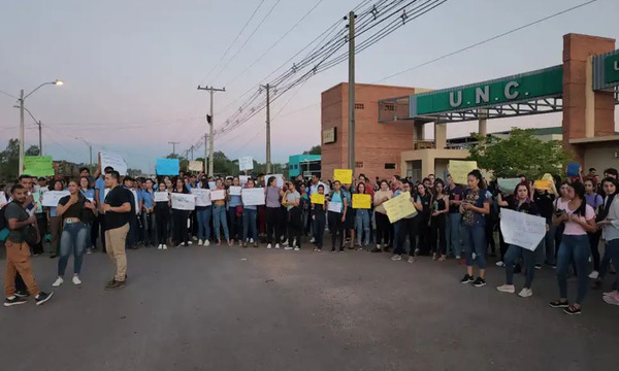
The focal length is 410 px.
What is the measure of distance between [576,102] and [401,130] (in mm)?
14376

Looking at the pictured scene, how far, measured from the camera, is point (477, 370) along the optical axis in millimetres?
4012

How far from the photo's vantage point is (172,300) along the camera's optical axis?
20.6 ft

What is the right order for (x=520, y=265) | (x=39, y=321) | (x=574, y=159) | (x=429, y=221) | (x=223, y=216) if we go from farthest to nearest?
1. (x=574, y=159)
2. (x=223, y=216)
3. (x=429, y=221)
4. (x=520, y=265)
5. (x=39, y=321)

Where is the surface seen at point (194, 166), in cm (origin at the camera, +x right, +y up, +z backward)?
(-1243, 206, -4450)

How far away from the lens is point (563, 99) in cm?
2084

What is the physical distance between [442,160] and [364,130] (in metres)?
6.40

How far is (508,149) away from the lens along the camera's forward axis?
66.3 feet

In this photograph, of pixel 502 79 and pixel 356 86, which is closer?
pixel 502 79

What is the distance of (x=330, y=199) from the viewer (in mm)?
10859

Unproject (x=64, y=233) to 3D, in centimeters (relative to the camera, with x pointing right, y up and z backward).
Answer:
(-423, -83, -711)

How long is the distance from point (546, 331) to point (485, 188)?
292cm

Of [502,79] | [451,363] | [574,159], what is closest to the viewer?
[451,363]

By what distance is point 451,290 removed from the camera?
6.82m

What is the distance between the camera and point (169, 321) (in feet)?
17.6

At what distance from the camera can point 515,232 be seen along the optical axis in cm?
666

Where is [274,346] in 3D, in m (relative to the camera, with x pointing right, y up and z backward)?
(-0.38, -1.78, -4.55)

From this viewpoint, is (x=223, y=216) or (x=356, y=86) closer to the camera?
(x=223, y=216)

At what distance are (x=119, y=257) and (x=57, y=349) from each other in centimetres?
269

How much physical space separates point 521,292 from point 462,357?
2.81 metres

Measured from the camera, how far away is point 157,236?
11609 mm

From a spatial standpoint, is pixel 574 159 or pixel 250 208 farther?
pixel 574 159

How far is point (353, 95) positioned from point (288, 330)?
13.1m
